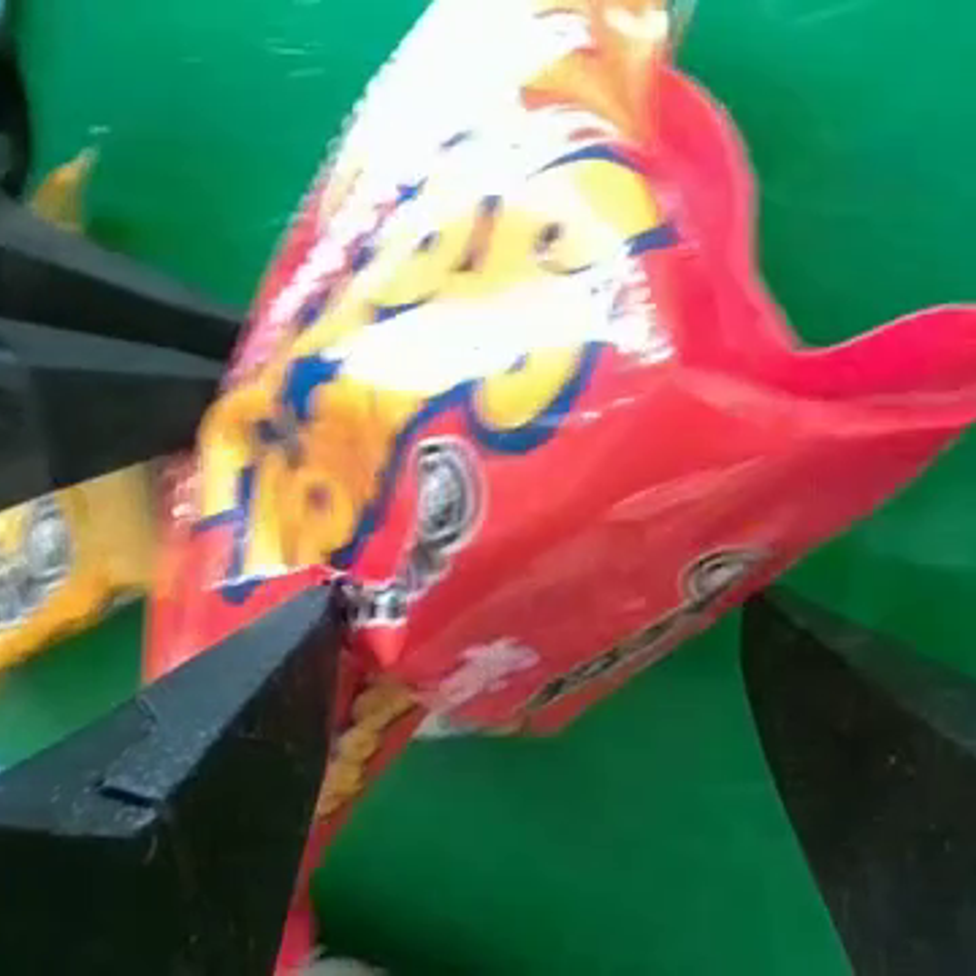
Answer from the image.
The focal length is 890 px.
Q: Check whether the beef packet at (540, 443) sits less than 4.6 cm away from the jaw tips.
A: yes
